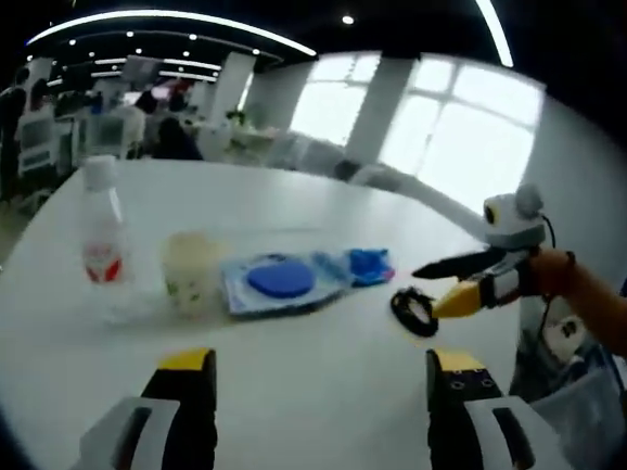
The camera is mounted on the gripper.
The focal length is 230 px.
Is `depth(the paper cup) - depth(the blue disc)` positive or negative?
negative

With zero at the image's left edge, would a horizontal ruler reading at the blue disc exceed one at the paper cup?
yes

Tracing a straight line with your finger from the blue disc toward the paper cup, do you move left or right?
left

